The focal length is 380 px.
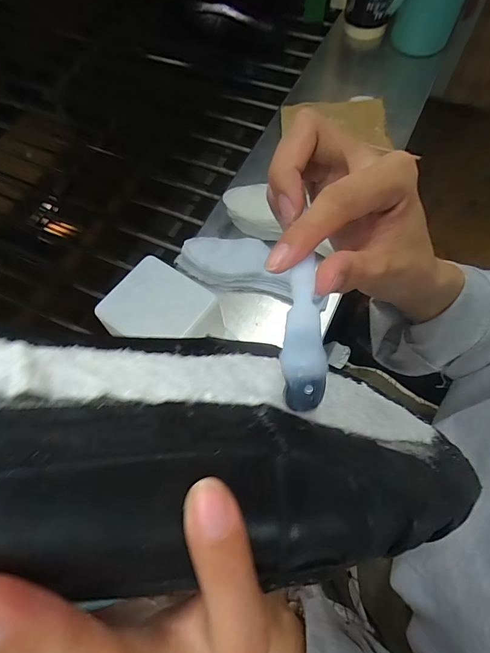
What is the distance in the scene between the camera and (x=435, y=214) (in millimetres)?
1639

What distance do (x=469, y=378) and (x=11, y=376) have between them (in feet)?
1.268

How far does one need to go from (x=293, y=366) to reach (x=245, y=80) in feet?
3.070

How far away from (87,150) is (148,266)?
909 millimetres

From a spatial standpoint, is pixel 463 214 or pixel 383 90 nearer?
pixel 383 90

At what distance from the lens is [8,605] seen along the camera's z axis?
2.99 inches

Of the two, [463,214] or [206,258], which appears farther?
[463,214]

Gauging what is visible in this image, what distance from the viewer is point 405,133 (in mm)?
792

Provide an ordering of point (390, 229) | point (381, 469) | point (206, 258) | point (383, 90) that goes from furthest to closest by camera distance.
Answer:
1. point (383, 90)
2. point (206, 258)
3. point (390, 229)
4. point (381, 469)

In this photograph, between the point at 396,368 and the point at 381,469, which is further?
the point at 396,368

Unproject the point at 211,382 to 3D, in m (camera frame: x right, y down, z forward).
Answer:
(-0.012, 0.019, 0.128)

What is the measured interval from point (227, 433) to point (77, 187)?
1.094 metres

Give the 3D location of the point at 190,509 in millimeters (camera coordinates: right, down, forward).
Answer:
(-15, 50, 102)

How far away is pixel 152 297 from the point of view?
1.349 ft

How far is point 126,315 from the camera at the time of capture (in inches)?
16.20

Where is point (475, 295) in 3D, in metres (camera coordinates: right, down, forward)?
(0.171, -0.023, 0.290)

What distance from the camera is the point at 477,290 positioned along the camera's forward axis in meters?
0.288

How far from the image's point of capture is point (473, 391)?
0.361m

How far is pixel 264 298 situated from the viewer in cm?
53.8

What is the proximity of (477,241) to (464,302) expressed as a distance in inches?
61.50

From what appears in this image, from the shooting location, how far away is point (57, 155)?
1027 mm

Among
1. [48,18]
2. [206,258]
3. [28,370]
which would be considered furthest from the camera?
[48,18]

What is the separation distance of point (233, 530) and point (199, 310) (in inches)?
12.73
